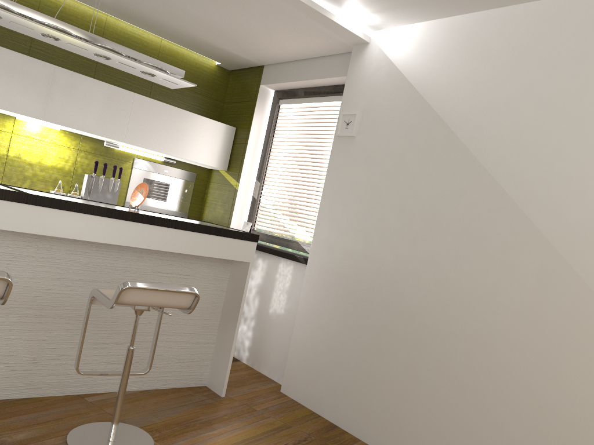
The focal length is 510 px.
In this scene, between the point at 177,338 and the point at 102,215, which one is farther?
the point at 177,338

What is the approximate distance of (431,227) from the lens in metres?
3.13

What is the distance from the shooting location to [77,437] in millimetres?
2521

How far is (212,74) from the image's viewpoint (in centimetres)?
516

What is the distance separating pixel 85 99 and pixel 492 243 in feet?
10.5

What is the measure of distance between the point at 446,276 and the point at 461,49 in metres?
1.40

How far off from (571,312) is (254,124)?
3.27m

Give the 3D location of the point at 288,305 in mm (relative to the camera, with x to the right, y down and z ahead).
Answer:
(-72, 667, 4122)

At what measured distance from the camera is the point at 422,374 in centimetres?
302

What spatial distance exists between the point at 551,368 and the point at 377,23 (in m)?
2.47

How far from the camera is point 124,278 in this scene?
10.3 ft

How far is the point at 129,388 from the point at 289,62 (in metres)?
3.00

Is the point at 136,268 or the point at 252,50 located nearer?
the point at 136,268

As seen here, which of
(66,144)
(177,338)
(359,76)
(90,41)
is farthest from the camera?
(66,144)

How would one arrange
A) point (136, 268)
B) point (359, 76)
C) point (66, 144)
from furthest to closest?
point (66, 144)
point (359, 76)
point (136, 268)

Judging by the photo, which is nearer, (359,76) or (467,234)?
(467,234)

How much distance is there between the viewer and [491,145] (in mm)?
2928

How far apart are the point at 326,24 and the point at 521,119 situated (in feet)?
4.97

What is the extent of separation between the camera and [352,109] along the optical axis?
12.4 ft

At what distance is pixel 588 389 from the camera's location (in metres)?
2.38

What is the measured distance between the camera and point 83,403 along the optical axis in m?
2.95

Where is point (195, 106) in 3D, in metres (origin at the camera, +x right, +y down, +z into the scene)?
(-1.00, -1.14, 5.09)

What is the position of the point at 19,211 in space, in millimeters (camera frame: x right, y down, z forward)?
(-1365, -56, 2530)
